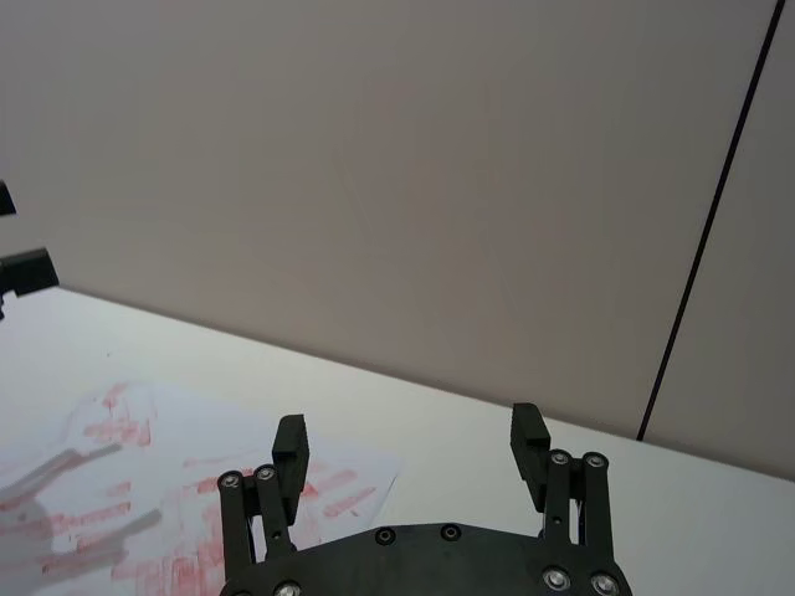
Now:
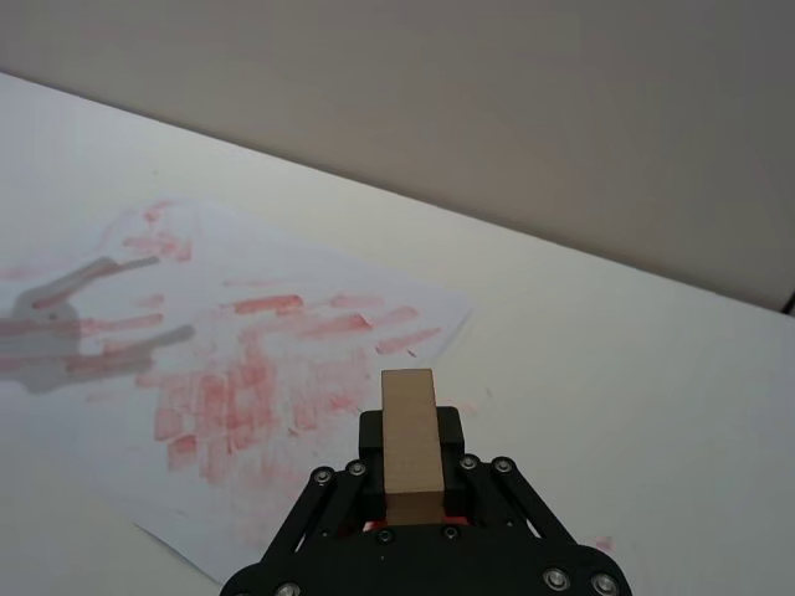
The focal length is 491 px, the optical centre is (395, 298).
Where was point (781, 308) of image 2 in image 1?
[636, 436]
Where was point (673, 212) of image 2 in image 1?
[546, 370]
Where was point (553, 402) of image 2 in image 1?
hidden
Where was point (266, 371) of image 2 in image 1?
hidden
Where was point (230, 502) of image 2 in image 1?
out of view
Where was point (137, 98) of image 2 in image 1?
[86, 281]
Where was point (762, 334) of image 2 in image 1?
[623, 461]
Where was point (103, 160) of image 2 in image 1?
[57, 346]
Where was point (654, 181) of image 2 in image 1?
[528, 348]
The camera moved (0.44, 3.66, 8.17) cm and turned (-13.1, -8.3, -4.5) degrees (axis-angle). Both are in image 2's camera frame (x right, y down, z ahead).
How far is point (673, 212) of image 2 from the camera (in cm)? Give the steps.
Match in image 1: (546, 370)
Lens distortion: small
Without the rotation = (546, 370) rotated by (13.1, 8.3, 4.5) degrees = (624, 273)
Disparity in y = 273 - 212 = 61 px
Pixels from centre = 273 - 298 = -25 px
Depth = (focal length × move down - pixels from centre × move ahead) / disparity = (491 × 3.66 - (-25) × 8.17) / 61 = (1797.06 - (-204.25)) / 61 = 2001.31 / 61 = 32.8 cm
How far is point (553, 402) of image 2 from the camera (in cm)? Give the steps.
Match in image 1: hidden, so can't triangulate
Estimated depth ≈ 26.2 cm
